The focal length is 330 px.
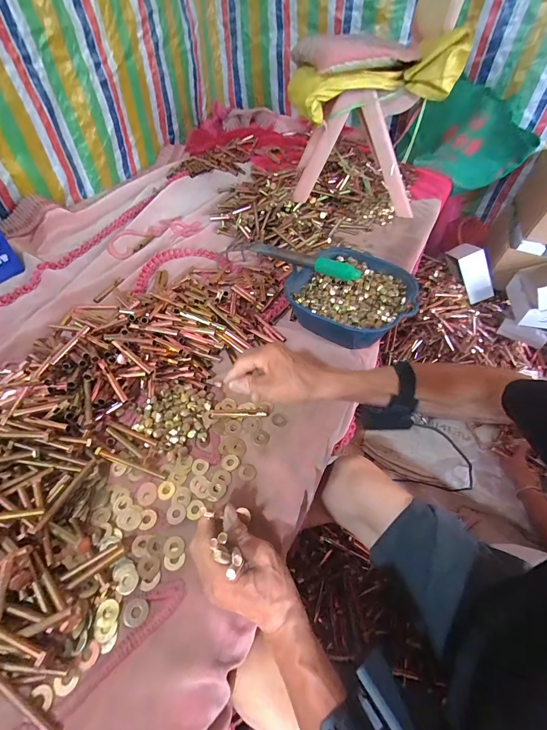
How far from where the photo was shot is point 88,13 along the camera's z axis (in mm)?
807

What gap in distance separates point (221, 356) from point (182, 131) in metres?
1.077

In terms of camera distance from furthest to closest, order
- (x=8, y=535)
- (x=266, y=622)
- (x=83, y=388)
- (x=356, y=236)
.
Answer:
(x=356, y=236), (x=83, y=388), (x=8, y=535), (x=266, y=622)

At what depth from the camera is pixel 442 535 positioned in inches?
20.83

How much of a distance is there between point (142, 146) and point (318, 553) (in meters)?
1.314

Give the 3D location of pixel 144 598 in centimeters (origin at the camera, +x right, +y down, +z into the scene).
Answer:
(-14.5, 26.1, 36.6)

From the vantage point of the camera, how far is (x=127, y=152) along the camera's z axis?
3.489 ft

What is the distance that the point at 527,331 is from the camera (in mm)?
1042

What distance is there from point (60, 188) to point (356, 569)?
1.207m

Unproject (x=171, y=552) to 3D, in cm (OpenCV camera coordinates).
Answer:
(-12.3, 22.7, 39.6)

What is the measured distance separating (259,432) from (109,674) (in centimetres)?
30.3

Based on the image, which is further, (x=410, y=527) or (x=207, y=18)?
(x=207, y=18)

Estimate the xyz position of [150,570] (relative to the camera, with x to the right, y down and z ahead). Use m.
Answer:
(-0.144, 0.240, 0.383)

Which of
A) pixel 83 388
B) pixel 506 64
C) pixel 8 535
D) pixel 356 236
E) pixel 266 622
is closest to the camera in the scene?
pixel 266 622

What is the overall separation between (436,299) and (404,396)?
73.9cm

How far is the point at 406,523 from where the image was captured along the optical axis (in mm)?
550

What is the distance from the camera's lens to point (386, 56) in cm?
69.6

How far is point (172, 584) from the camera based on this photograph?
37.4 centimetres

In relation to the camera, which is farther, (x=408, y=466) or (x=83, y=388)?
(x=408, y=466)

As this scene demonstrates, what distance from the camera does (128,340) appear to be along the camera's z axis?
0.551 m

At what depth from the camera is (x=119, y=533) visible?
15.93 inches

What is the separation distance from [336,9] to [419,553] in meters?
1.476
